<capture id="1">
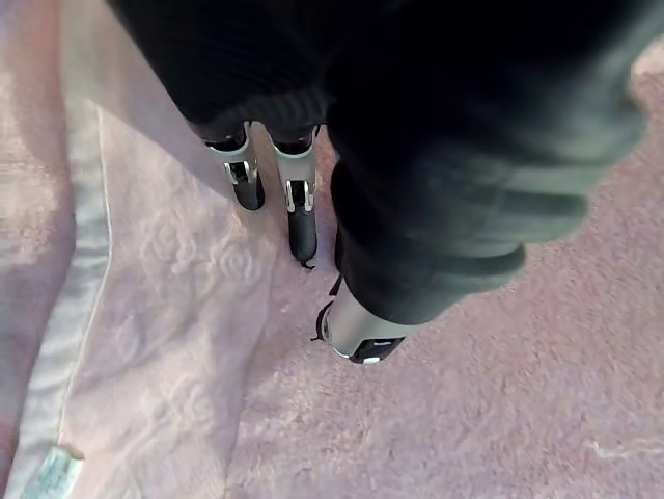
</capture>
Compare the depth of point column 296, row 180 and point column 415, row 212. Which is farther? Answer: point column 296, row 180
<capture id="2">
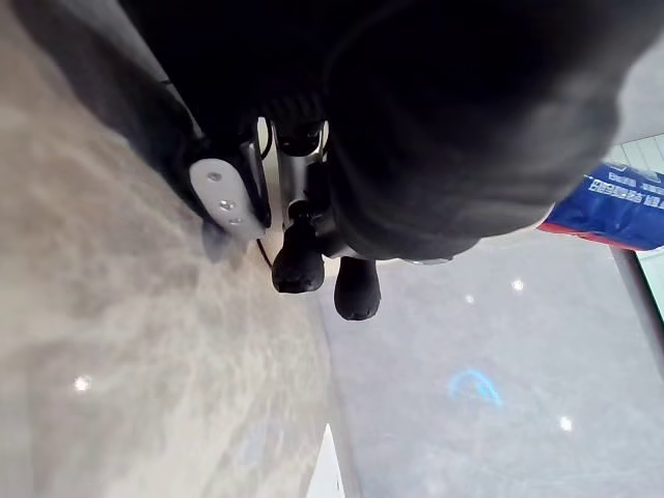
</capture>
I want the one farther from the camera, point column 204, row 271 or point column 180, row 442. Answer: point column 204, row 271
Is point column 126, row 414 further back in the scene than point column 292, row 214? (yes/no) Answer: no
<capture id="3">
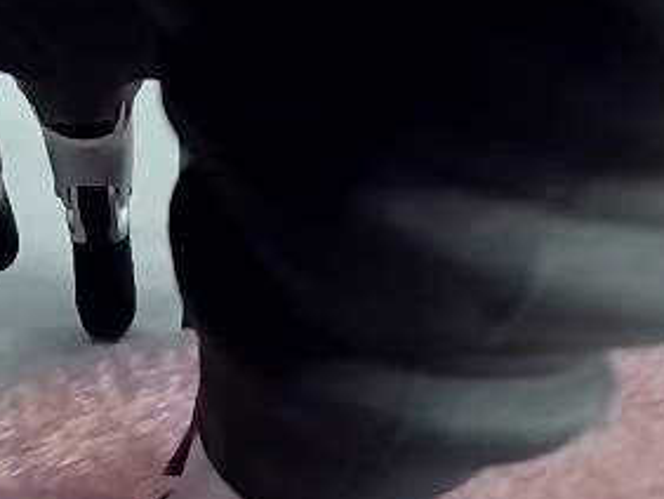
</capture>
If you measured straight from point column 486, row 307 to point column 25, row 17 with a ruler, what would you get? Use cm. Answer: 6.0
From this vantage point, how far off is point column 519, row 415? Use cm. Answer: 7.0
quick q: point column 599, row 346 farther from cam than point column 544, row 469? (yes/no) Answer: no
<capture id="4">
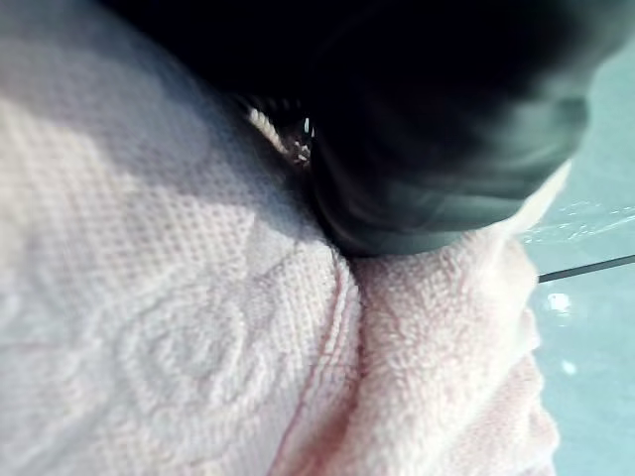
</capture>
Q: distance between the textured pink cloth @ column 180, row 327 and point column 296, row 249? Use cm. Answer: 2.9
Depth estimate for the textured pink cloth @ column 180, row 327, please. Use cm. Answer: 5.9
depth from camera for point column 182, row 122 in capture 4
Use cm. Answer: 6.1
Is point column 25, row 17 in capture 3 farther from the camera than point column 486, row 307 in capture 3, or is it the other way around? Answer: point column 25, row 17 in capture 3
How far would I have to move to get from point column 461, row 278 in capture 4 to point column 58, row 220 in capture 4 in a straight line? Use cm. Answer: 8.1
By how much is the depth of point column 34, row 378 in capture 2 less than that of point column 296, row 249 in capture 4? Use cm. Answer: 2.4
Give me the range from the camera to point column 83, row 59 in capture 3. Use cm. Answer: 8.8
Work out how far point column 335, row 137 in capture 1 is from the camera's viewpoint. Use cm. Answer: 6.9
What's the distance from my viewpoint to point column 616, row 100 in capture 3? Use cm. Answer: 5.2
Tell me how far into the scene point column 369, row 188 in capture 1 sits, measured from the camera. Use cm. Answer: 6.6
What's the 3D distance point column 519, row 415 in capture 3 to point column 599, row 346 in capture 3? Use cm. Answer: 0.9
